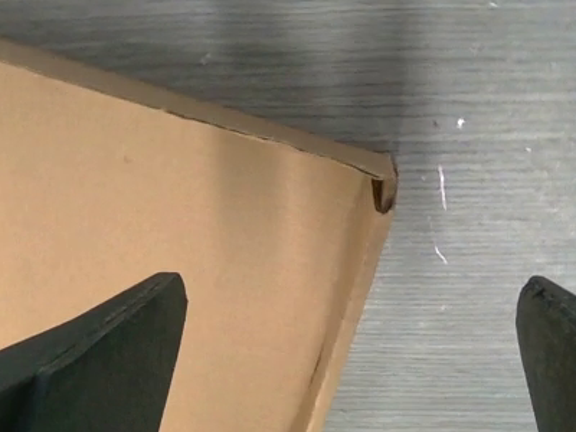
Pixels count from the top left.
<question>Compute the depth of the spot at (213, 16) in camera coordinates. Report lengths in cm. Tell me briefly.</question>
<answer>The spot at (213, 16) appears at a camera distance of 22.1 cm.</answer>
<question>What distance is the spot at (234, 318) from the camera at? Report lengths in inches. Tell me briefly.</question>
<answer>The camera sees the spot at (234, 318) at a depth of 10.1 in.</answer>
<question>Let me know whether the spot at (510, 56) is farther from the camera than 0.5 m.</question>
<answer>no</answer>
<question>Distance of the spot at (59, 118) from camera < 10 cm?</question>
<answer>no</answer>
